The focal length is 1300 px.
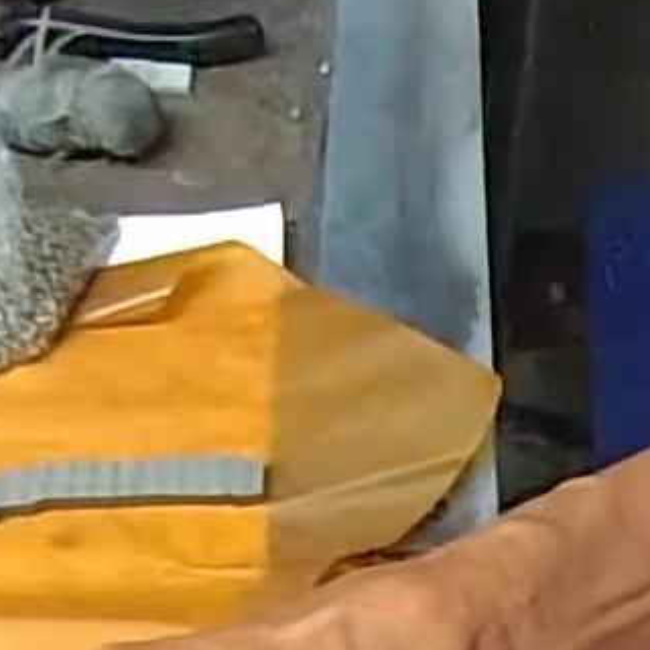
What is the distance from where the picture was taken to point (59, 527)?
348 millimetres

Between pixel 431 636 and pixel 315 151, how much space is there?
0.253 meters

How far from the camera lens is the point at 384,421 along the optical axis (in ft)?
1.159

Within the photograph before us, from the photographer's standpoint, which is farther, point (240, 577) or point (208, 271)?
point (208, 271)

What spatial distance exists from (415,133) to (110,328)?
13.1 centimetres

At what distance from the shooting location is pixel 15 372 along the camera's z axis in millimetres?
388

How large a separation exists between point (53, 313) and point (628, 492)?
0.607ft

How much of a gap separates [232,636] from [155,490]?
0.110m

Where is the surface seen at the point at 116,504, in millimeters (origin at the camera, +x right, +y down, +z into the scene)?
(-55, 48, 351)

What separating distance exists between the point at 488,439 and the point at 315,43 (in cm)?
20.8

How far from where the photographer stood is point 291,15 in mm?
506

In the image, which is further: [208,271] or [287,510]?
[208,271]

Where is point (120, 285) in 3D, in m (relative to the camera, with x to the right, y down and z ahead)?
(-0.061, -0.012, 0.405)

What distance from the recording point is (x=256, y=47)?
0.490 m

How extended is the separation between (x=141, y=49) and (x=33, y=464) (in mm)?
183

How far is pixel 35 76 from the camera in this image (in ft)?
1.455

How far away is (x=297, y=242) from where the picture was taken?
1.406ft

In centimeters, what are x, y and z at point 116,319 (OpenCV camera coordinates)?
(-6.2, -0.1, 40.0)

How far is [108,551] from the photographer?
34.2cm

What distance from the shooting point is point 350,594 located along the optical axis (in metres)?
0.243
